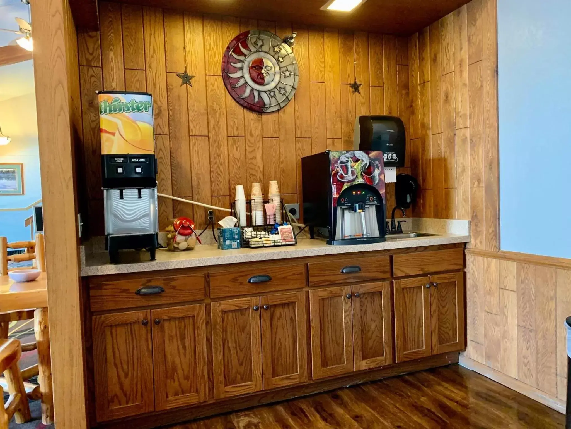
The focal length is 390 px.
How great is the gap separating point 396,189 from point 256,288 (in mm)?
1491

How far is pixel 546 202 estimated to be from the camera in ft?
6.86

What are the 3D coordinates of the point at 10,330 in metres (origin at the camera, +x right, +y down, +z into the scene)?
(-2.68, 1.13, 3.79)

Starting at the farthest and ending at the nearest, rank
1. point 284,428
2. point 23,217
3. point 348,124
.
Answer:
1. point 23,217
2. point 348,124
3. point 284,428

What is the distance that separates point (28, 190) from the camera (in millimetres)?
7703

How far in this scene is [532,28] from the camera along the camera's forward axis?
6.92 feet

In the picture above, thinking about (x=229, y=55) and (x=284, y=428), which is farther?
(x=229, y=55)

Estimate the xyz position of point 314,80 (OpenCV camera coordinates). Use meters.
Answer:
(0.21, -0.97, 2.83)

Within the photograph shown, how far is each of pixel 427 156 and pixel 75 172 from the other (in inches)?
92.4

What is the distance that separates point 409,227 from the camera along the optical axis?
3092 millimetres

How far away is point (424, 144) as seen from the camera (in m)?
2.95

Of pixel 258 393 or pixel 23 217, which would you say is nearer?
pixel 258 393

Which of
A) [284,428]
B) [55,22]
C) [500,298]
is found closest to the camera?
[55,22]

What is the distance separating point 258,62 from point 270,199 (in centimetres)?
95

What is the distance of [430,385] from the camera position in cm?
239

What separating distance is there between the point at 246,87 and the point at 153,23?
682 millimetres

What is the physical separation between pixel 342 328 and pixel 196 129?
1550 mm

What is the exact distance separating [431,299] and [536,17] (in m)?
1.71

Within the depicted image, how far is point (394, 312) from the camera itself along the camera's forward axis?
2422 mm

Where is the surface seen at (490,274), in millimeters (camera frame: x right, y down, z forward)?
(1279, 377, 2426)

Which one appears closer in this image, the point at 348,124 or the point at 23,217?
the point at 348,124

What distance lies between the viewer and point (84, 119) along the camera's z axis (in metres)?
2.31

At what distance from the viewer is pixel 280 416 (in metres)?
2.11
